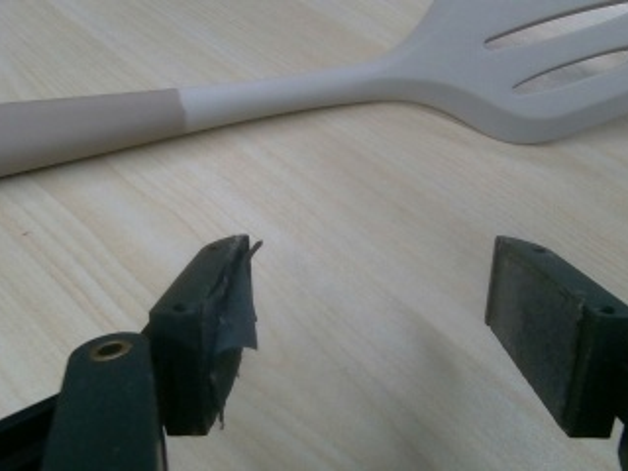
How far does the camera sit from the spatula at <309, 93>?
~0.17 m

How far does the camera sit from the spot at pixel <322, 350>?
~0.13 m

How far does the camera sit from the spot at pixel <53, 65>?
~0.18 m

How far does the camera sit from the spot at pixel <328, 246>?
~0.14 m

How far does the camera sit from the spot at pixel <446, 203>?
~0.15 m

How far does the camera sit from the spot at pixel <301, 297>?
~0.13 m

